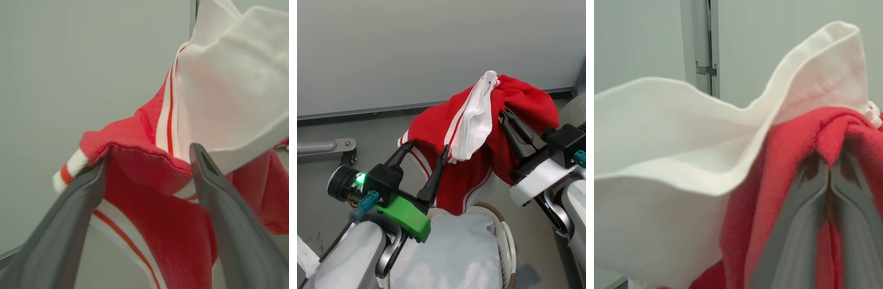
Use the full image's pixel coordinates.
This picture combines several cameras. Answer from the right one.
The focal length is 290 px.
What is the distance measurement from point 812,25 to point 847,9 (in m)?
0.082

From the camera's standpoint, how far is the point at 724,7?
2.259 ft

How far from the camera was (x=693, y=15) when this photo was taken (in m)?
0.683

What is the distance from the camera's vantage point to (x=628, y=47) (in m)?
0.565

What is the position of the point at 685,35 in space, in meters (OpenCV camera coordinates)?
(-0.109, -0.231, 0.634)

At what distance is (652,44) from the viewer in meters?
0.593

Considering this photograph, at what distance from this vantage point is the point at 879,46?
1.556ft

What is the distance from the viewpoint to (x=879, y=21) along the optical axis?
0.459 metres

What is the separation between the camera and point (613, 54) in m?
0.551

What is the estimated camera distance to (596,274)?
0.671m

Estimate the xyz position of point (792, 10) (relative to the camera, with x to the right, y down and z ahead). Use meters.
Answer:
(0.109, -0.282, 0.569)

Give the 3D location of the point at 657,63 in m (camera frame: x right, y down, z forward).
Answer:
(-0.156, -0.161, 0.612)

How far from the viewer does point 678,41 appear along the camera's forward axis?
0.628 meters
